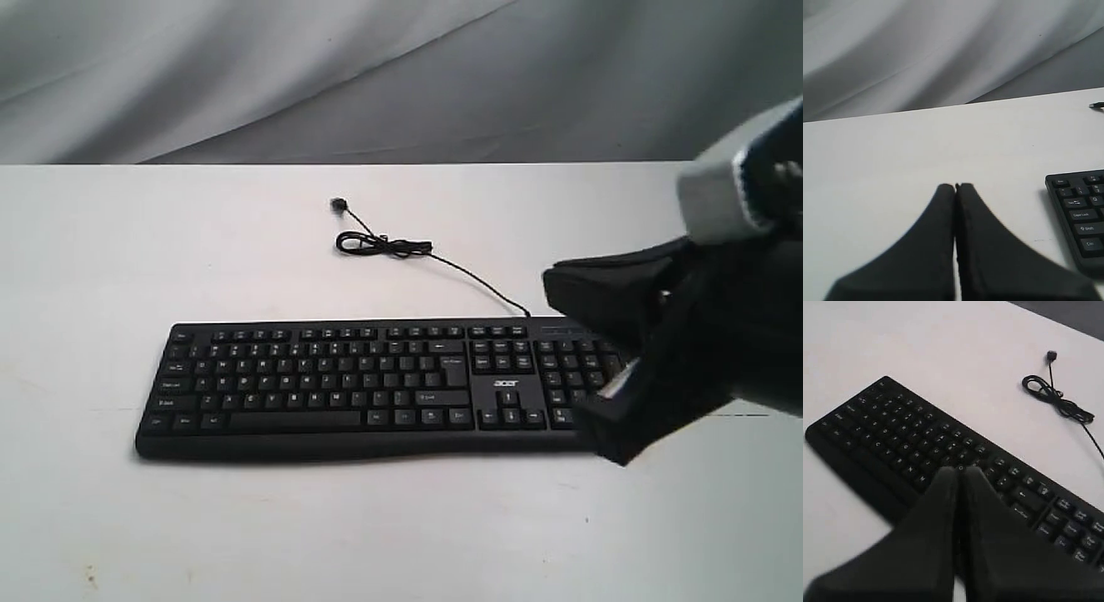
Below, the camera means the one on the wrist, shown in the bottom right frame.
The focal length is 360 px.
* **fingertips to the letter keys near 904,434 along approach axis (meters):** 0.31
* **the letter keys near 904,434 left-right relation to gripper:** left
